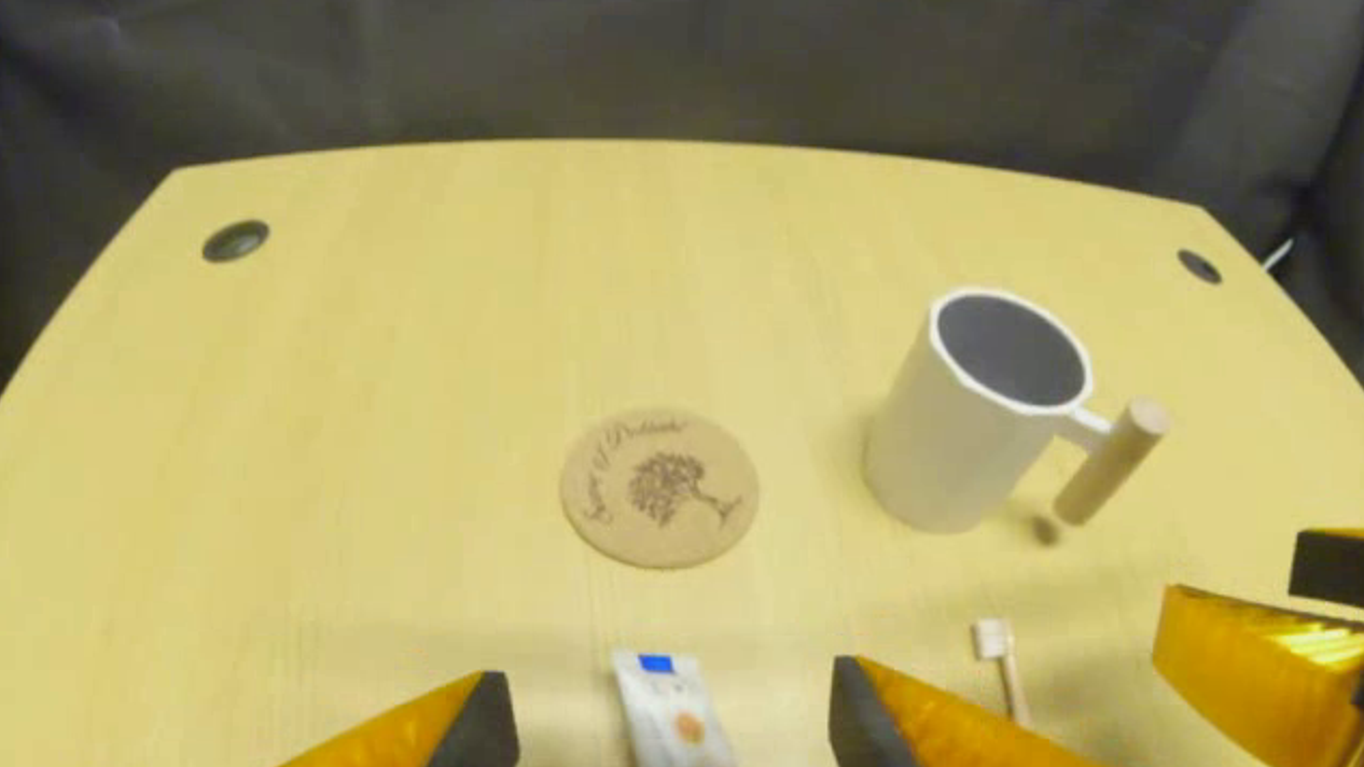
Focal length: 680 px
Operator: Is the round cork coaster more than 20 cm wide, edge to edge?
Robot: No
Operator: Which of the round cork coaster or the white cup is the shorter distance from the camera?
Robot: The white cup
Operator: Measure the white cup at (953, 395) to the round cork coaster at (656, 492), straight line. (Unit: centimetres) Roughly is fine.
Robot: 15 cm
